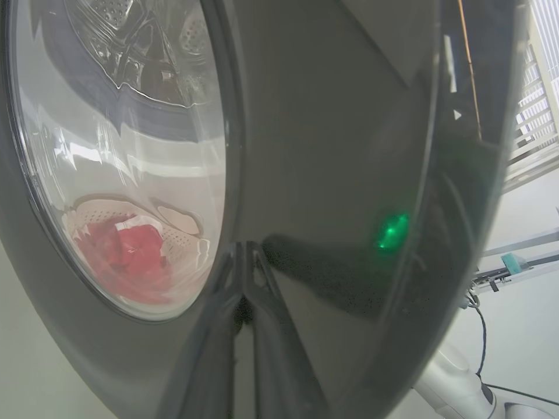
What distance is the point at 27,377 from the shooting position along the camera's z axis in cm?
44.0

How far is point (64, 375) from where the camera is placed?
18.89 inches

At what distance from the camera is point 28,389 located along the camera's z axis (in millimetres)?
431

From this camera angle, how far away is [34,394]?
1.419 feet
